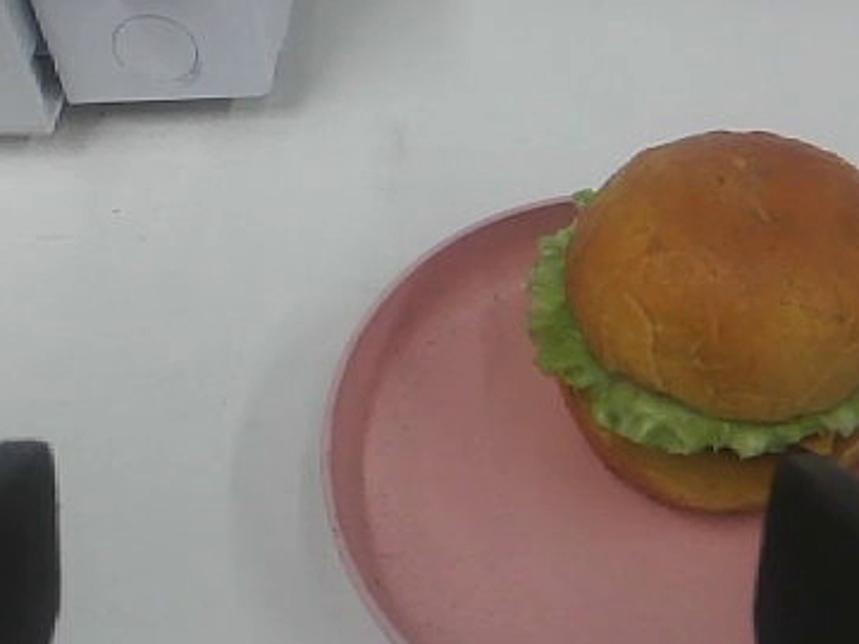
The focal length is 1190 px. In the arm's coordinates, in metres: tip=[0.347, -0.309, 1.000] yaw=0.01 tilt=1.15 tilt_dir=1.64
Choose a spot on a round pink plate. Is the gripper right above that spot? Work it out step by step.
Round pink plate: pixel (468, 530)
Spot straight below the gripper: below the picture
Offset right in the picture ≈ -0.009 m
Offset up in the picture ≈ 0.139 m
Picture right, in the arm's axes = (cos(yaw), sin(yaw)) = (cos(0.01), sin(0.01)) = (1.000, 0.010)
Picture up, in the arm's axes = (-sin(yaw), cos(yaw)) = (-0.010, 1.000)
Move = offset right × picture right + offset up × picture up = -0.009 × (1.000, 0.010) + 0.139 × (-0.010, 1.000) = (-0.010, 0.139) m
Goal = tip + move = (0.347, -0.309) + (-0.010, 0.139) = (0.337, -0.170) m
Length of the move = √((-0.010)² + 0.139²) = 0.139 m
Lined up (within 0.02 m)? 0.139 ≥ 0.02, so no
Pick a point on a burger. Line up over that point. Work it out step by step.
Burger: pixel (743, 313)
Spot straight below the gripper: below the picture
Offset right in the picture ≈ 0.075 m
Offset up in the picture ≈ 0.153 m
Picture right, in the arm's axes = (cos(yaw), sin(yaw)) = (cos(0.01), sin(0.01)) = (1.000, 0.010)
Picture up, in the arm's axes = (-sin(yaw), cos(yaw)) = (-0.010, 1.000)
Move = offset right × picture right + offset up × picture up = 0.075 × (1.000, 0.010) + 0.153 × (-0.010, 1.000) = (0.073, 0.154) m
Goal = tip + move = (0.347, -0.309) + (0.073, 0.154) = (0.420, -0.155) m
Length of the move = √(0.073² + 0.154²) = 0.170 m
Already lined up (within 0.02 m)? 0.170 ≥ 0.02, so no
